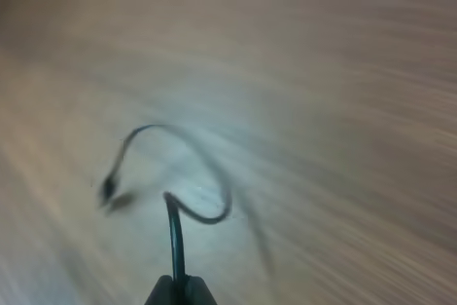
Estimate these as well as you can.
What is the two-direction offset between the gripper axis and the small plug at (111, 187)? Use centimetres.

Move 6.5 cm left and 5.7 cm down.

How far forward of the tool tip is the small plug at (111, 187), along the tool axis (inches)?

The small plug at (111, 187) is 7.1 in ahead.

